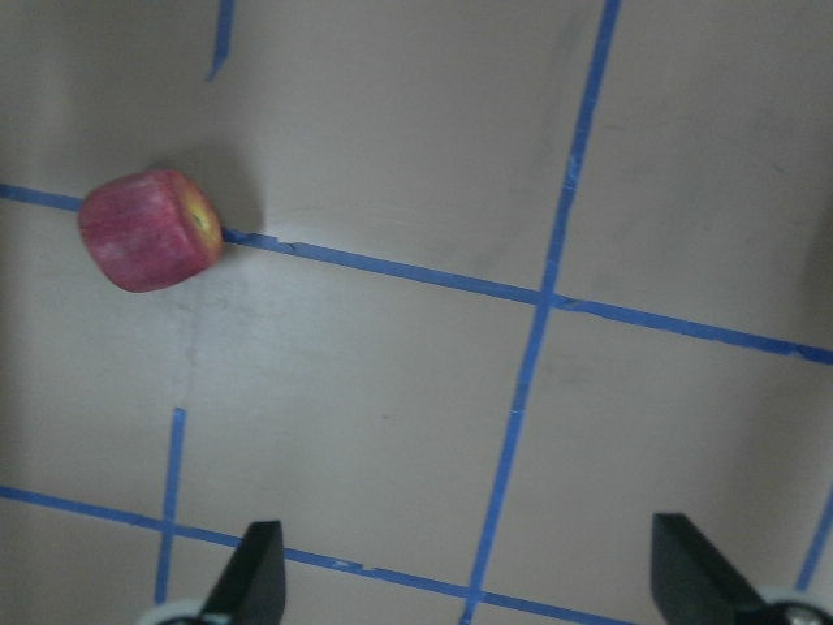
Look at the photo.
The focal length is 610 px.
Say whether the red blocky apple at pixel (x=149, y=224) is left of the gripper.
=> Yes
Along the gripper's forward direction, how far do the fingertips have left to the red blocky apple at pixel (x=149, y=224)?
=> 21.3 cm
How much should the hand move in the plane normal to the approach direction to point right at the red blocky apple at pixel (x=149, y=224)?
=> 17.4 cm left / 8.7 cm up
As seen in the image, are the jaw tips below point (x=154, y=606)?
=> No
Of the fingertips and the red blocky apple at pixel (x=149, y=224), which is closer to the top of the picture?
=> The red blocky apple at pixel (x=149, y=224)
